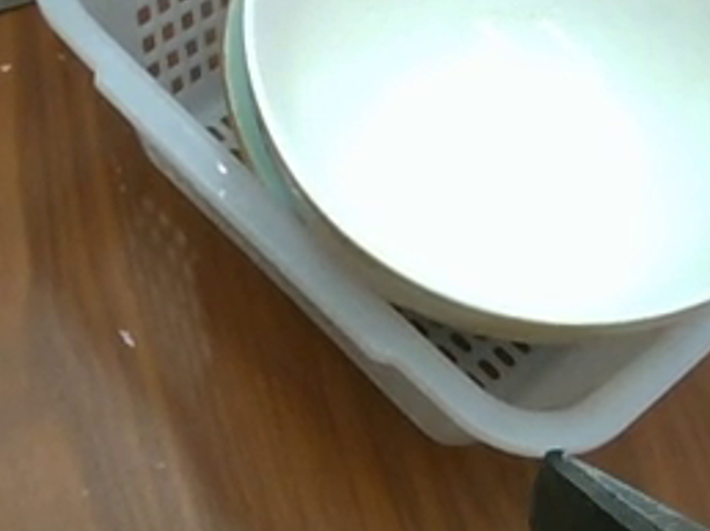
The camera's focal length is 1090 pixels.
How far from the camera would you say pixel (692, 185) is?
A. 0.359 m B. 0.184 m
A.
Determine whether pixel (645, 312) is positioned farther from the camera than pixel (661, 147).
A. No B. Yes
A.
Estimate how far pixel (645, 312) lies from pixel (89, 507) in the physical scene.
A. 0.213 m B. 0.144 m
A.
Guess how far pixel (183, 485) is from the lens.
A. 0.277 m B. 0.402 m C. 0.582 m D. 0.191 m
B.
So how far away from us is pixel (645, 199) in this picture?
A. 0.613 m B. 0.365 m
B.
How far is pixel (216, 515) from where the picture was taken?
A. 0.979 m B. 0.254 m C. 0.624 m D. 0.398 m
D.
